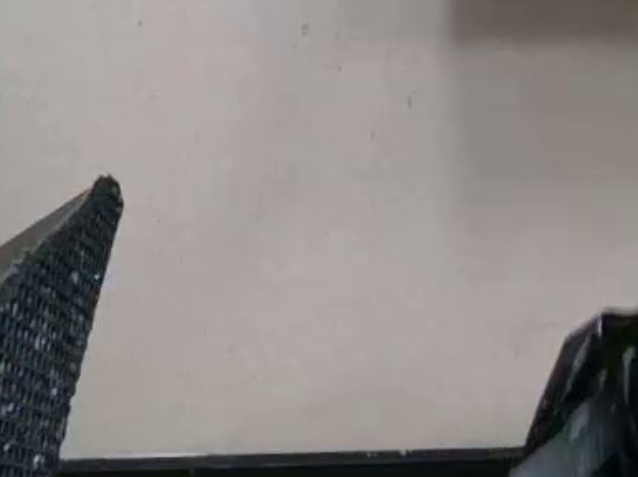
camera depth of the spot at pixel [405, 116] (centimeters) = 58
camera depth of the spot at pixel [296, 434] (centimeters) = 68
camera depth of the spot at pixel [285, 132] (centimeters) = 58
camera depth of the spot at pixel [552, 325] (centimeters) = 65
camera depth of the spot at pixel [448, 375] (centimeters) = 67
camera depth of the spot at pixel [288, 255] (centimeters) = 61
